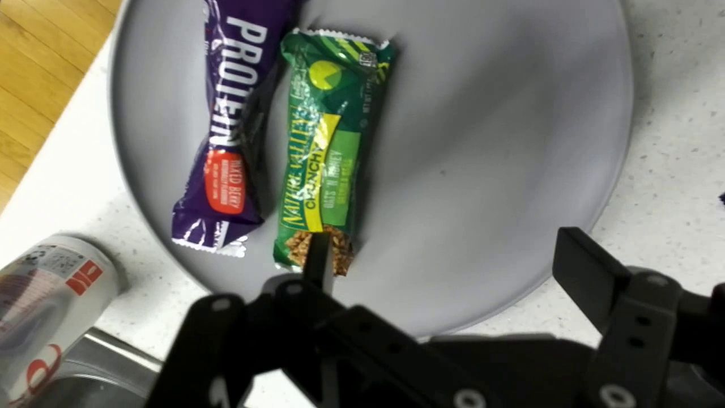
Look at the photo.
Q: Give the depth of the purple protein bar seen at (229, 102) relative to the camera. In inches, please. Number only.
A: 7.3
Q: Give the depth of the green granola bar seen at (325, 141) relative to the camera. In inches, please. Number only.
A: 7.8
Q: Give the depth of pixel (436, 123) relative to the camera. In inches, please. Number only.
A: 8.8
